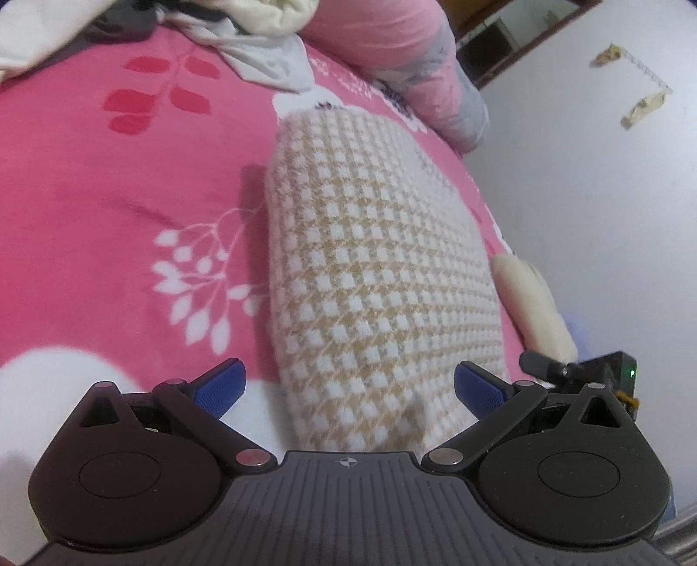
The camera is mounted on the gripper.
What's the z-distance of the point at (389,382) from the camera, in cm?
15 centimetres.
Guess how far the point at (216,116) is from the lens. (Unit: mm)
That's 257 millimetres.
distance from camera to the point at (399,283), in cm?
The camera is 18 centimetres from the point at (399,283).
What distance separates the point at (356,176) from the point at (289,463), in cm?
About 17 centimetres apart.
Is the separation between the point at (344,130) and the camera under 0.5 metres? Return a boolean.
True
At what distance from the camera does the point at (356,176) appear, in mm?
That's 192 millimetres.
